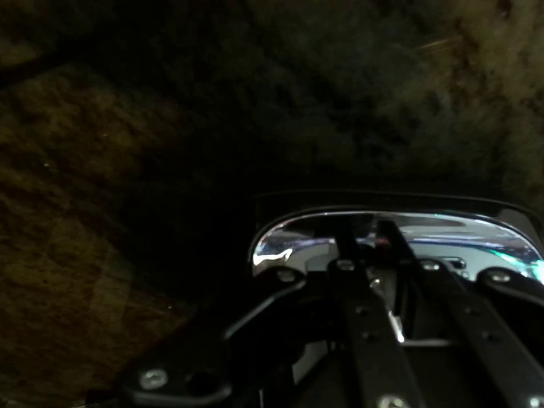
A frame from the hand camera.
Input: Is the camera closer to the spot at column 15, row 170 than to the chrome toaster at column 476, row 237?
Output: nope
